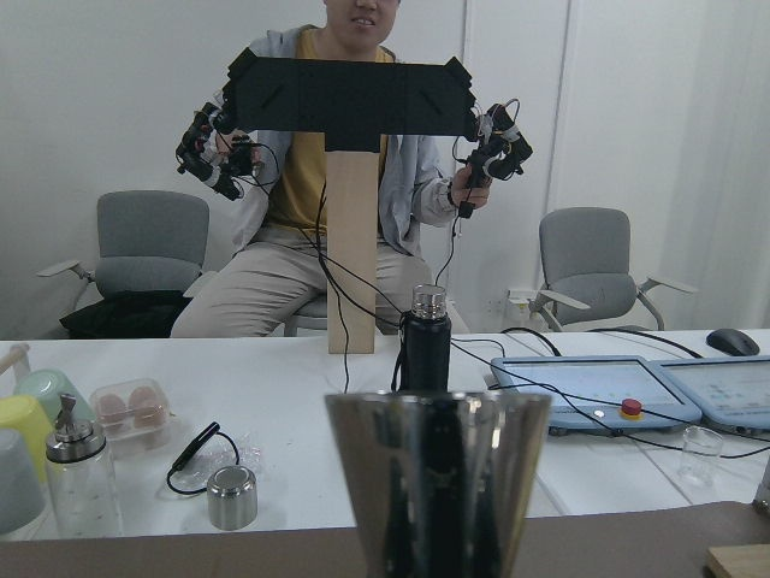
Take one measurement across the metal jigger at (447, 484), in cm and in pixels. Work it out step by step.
Physical size ≈ 4.6 cm
Edge pixels: (348, 484), (531, 484)
Apparent size = 531 - 348 = 183 px
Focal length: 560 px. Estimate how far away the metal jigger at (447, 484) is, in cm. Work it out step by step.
Depth = focal length * physical size / apparent size = 560 * 4.6 / 183 = 14.1 cm
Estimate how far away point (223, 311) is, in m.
1.244
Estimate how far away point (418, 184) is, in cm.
148.9
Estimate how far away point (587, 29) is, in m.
2.256
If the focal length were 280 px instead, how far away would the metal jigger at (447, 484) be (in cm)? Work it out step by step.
Depth = focal length * physical size / apparent size = 280 * 4.6 / 183 = 7.0 cm
